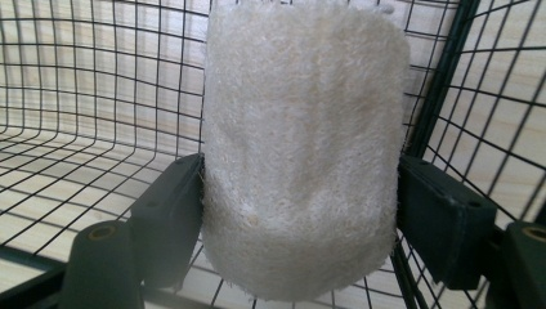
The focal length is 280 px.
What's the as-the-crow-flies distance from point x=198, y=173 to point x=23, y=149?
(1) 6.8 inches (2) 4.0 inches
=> (1)
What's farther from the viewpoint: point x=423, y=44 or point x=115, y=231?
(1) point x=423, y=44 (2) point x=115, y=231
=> (1)
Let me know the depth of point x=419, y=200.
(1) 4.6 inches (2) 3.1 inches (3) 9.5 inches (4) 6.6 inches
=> (2)
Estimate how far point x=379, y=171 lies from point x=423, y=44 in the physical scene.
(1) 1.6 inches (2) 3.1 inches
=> (2)
